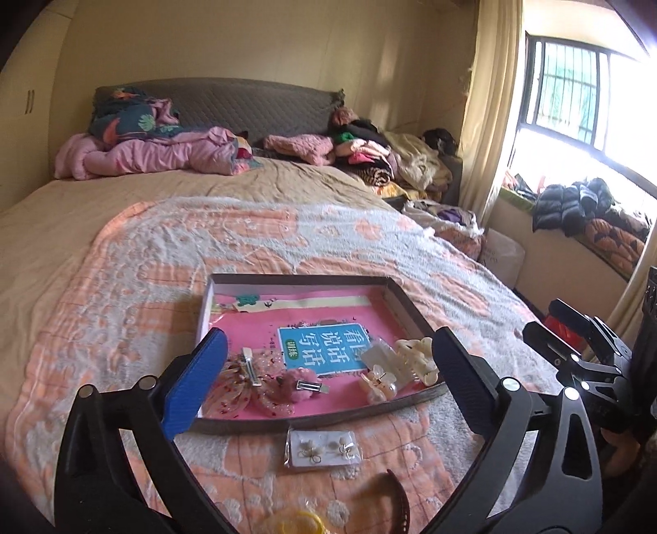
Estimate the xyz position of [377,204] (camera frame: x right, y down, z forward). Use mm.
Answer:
(203, -233, 1010)

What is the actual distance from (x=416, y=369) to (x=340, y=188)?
98.1 cm

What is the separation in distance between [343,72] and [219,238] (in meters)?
2.17

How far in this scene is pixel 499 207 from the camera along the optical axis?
1535 millimetres

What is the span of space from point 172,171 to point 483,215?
1.98 m

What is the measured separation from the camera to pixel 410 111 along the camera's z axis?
221.8 centimetres

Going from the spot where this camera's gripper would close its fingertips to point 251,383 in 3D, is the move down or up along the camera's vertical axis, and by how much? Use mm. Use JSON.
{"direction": "down", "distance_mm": 84}

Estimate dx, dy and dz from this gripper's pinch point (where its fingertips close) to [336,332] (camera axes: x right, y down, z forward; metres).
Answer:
(0.012, 0.063, 0.211)

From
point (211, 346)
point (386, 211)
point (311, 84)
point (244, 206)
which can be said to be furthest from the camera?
point (311, 84)

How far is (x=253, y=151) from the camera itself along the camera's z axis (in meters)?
1.66

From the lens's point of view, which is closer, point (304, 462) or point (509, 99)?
point (304, 462)

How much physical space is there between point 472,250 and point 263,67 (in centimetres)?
211.7

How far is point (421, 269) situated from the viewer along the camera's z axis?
580 millimetres

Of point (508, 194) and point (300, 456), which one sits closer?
point (300, 456)

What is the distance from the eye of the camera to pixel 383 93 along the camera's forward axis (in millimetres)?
2054

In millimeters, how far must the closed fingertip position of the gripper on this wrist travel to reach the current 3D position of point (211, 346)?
61

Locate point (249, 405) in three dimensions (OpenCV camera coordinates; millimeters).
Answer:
(-77, 142, 212)

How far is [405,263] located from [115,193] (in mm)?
1043

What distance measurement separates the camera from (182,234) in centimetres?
49.6

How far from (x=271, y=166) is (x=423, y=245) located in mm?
1029

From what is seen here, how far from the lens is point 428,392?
0.24 meters

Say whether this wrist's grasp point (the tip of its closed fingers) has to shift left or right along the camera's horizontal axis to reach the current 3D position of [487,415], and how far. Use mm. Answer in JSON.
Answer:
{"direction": "right", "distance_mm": 50}

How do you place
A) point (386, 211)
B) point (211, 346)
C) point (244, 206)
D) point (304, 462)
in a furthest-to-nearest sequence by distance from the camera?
point (386, 211) > point (244, 206) > point (304, 462) > point (211, 346)

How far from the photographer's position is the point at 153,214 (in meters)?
0.55

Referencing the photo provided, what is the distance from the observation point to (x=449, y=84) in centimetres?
169.1

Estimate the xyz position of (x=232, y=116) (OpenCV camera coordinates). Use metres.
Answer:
(-0.722, -1.104, 1.597)

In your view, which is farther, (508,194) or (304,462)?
(508,194)
